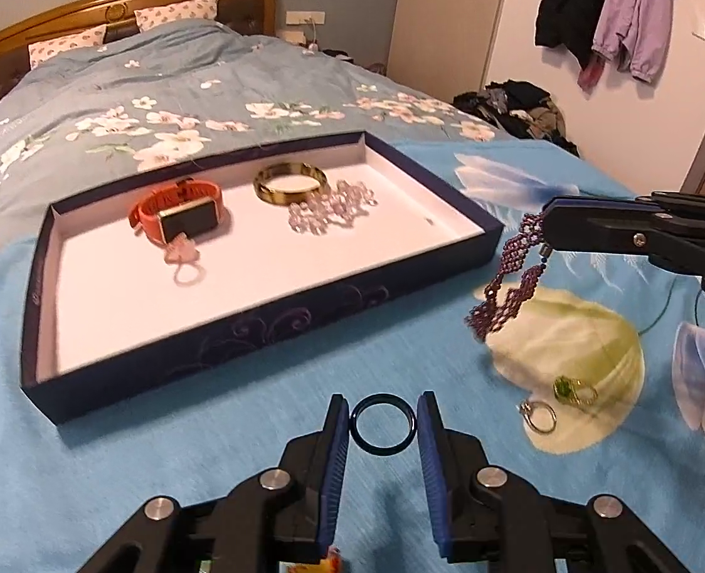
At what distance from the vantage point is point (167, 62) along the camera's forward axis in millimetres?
1263

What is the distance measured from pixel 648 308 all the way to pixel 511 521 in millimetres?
276

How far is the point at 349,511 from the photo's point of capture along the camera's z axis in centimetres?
13.5

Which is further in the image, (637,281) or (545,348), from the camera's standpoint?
(637,281)

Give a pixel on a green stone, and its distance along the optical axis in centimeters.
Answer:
[567, 390], 18.3 centimeters

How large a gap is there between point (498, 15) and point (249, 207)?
201.4 centimetres

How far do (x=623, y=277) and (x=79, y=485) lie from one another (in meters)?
0.396

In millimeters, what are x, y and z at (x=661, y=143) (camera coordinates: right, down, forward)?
(1203, -594, 1087)

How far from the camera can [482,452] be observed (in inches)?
3.46

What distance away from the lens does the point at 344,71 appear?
1114 millimetres

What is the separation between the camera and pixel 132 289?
215mm

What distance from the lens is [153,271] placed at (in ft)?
0.752

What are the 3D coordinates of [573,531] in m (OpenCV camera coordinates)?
(0.045, 0.050, 0.058)

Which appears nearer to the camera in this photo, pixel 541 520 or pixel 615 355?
pixel 541 520

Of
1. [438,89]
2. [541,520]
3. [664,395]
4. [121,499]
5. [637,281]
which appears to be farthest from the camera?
[438,89]

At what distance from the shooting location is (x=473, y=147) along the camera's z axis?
0.447 metres

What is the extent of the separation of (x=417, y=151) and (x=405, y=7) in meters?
2.408

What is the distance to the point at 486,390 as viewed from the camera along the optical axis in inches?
7.27

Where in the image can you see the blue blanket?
(0, 467)
